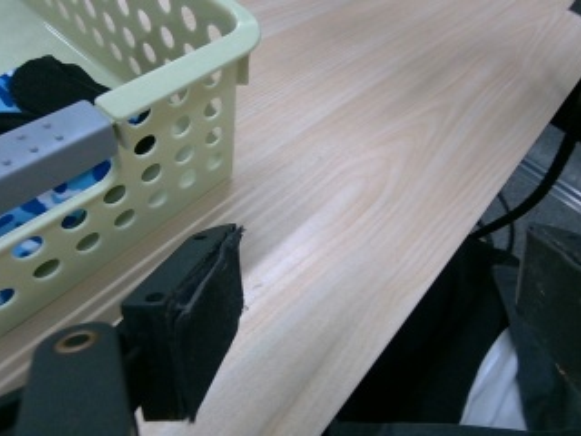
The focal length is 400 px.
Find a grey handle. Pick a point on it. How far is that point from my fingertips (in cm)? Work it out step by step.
Where the fingertips would meet: at (382, 244), depth ≈ 11.4 cm
Grey handle: at (19, 164), depth ≈ 8.9 cm
Forward = object depth - fingertip depth = 8.9 - 11.4 = -2.5 cm
Right of the fingertips ≈ -8.4 cm
Down from the fingertips ≈ -2.0 cm
Straight-line distance = √(forward² + right² + down²) = √((-2.5)² + (-8.4)² + (-2.0)²) = 9.0 cm
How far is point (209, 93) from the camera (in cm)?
14.5
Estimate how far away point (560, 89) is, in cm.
33.0
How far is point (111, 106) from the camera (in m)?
0.104
